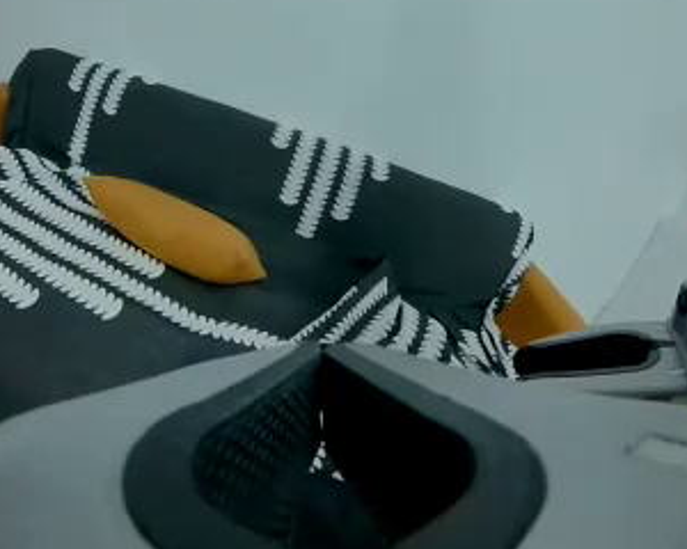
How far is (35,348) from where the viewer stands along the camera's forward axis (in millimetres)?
401

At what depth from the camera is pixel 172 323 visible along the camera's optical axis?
0.543 meters

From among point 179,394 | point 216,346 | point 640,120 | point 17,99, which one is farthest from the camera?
point 640,120

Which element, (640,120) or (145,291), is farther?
(640,120)

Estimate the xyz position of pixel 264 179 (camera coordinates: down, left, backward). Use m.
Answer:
(-0.225, 0.191, -0.795)

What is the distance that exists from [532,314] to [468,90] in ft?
1.974

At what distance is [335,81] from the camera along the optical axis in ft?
2.453

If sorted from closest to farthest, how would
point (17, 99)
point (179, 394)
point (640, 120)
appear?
point (179, 394)
point (17, 99)
point (640, 120)

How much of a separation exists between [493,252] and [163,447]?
967mm

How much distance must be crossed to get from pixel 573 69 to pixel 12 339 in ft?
4.310

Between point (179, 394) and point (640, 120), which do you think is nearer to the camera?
point (179, 394)

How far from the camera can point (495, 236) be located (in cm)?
91.0

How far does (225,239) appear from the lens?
0.563 metres

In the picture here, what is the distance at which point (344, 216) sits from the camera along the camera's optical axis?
843 mm

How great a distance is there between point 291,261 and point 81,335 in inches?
18.14

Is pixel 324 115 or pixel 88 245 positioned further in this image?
pixel 324 115

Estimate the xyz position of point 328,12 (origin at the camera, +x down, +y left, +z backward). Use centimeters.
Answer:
(-60.7, 2.7, -65.4)

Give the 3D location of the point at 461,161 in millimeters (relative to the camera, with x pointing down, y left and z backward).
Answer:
(-291, -320, -868)

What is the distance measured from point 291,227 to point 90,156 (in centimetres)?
57.2

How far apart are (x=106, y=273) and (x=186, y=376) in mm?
595

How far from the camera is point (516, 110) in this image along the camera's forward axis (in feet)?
2.600

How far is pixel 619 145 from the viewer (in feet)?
2.775

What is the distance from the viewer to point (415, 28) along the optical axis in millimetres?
679
